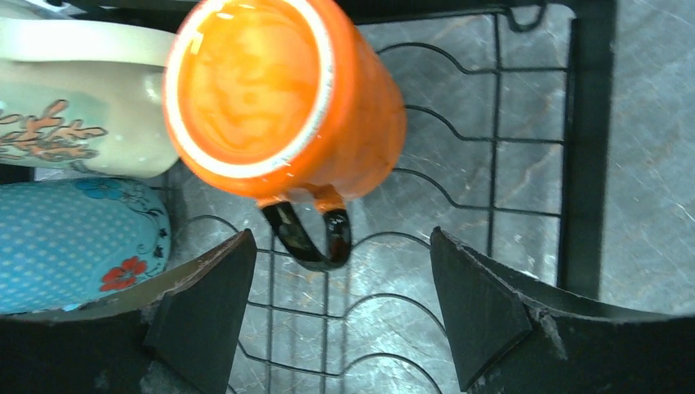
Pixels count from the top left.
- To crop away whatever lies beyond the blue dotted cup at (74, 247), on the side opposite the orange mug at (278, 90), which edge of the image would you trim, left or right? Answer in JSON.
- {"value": "left"}
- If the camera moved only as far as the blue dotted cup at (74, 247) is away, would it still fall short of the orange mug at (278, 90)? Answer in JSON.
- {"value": "no"}
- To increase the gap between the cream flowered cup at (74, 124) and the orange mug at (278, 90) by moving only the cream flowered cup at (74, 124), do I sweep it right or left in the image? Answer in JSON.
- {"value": "left"}
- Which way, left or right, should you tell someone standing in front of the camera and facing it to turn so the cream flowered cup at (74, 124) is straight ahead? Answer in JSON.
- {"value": "right"}
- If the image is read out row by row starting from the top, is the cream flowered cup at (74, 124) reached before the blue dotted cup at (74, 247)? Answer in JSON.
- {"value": "yes"}
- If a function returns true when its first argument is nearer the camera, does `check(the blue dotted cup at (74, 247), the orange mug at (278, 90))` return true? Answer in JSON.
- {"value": "no"}
